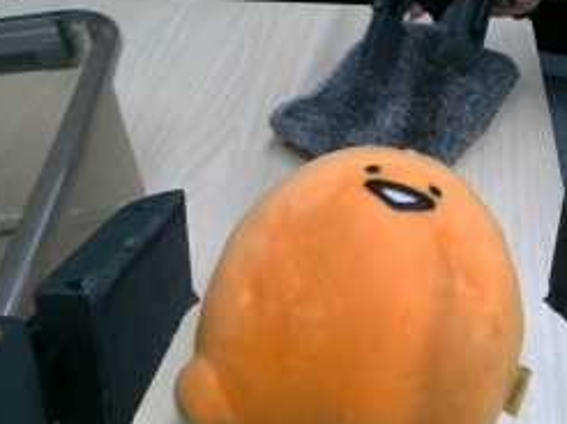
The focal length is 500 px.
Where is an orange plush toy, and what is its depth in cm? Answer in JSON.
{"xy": [353, 365], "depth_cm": 15.9}
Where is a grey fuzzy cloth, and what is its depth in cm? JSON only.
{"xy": [422, 111], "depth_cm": 33.7}
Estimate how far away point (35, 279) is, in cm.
14.2
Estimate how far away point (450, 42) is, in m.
0.254
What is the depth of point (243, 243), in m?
0.196
